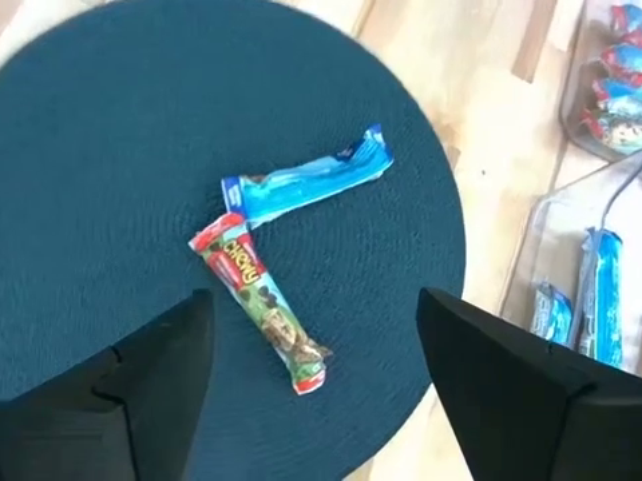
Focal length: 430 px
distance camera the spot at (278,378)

299 mm

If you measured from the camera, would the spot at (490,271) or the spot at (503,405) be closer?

the spot at (503,405)

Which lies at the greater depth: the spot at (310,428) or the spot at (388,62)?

the spot at (388,62)

